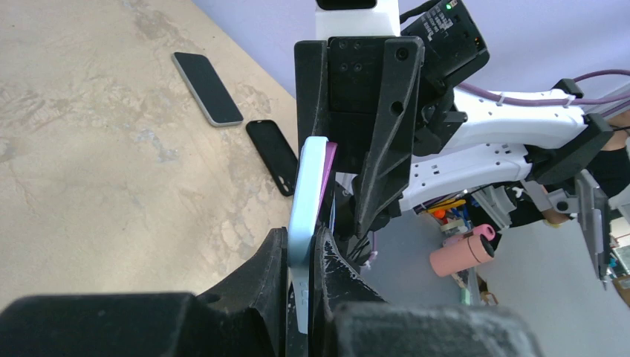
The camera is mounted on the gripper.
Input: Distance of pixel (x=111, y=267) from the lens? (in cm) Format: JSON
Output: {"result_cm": 32.1}
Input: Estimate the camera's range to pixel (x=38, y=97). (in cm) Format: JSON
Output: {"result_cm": 34.9}
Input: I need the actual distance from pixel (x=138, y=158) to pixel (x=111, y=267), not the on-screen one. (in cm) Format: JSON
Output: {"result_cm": 14.0}
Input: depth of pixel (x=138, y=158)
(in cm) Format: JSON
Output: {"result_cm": 39.8}
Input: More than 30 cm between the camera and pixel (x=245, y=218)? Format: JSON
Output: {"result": true}
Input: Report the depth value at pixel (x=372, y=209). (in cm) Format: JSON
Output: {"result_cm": 19.4}
